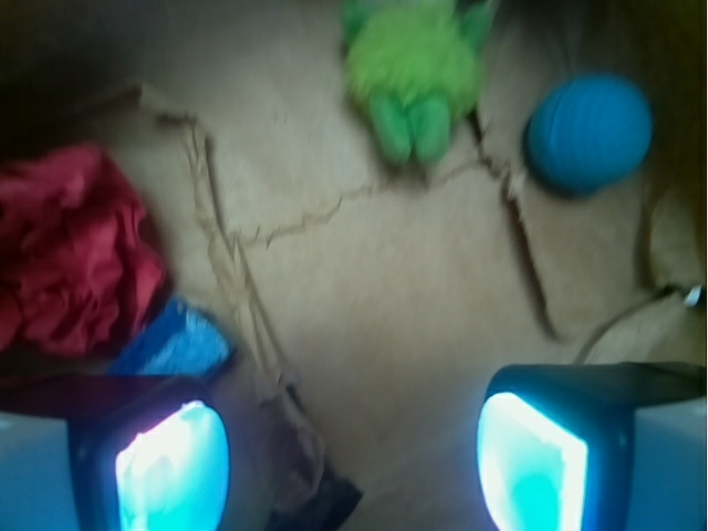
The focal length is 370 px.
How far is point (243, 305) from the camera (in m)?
0.121
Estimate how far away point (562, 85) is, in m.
0.128
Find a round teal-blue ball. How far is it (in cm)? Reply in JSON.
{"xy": [586, 132], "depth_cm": 11.9}
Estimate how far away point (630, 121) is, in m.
0.113
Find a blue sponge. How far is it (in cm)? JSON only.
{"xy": [178, 343], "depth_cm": 9.4}
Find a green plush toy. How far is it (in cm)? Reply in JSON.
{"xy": [415, 72], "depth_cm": 10.8}
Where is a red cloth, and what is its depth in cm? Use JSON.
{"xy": [68, 260], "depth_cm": 8.4}
